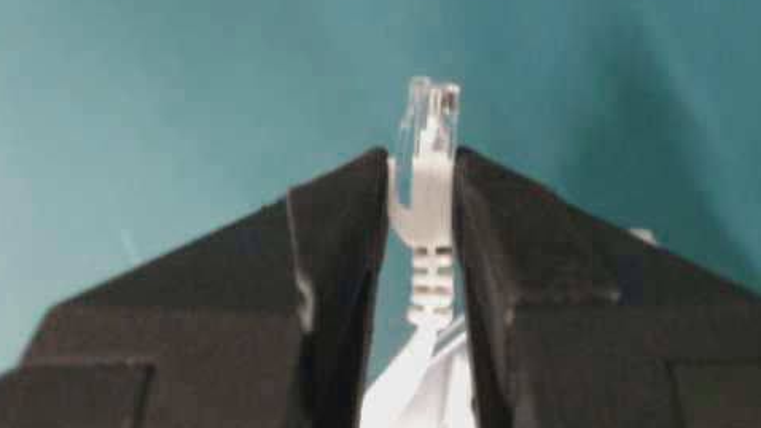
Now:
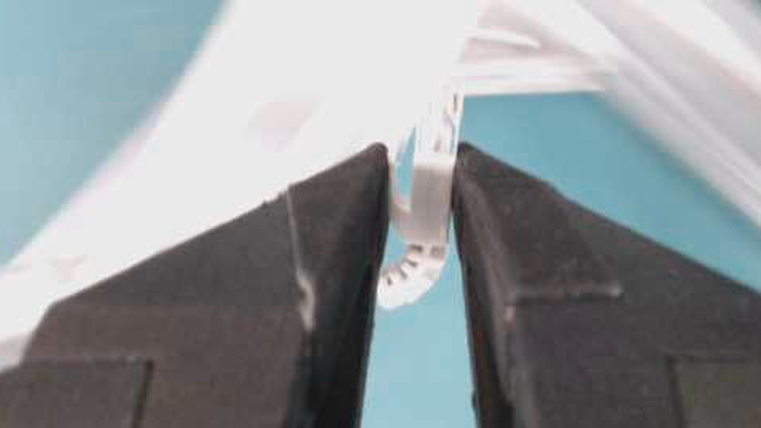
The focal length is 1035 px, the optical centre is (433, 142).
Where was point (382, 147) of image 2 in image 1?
moved
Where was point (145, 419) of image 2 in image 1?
on the gripper
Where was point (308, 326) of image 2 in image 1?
on the gripper
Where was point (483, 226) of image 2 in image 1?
on the gripper
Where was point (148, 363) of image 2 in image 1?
on the gripper
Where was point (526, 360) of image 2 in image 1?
on the gripper
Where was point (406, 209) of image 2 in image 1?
moved
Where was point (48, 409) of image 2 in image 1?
on the gripper
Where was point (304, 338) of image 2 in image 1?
on the gripper
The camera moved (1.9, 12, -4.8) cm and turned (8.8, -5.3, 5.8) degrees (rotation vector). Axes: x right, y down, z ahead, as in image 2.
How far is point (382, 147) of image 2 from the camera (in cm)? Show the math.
Same point in image 1: it moved, so can't triangulate
Estimated depth ~ 15.5 cm
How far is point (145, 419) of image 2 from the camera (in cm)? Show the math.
Same point in image 1: it moves with the camera, so can't triangulate
Estimated depth ~ 7.8 cm
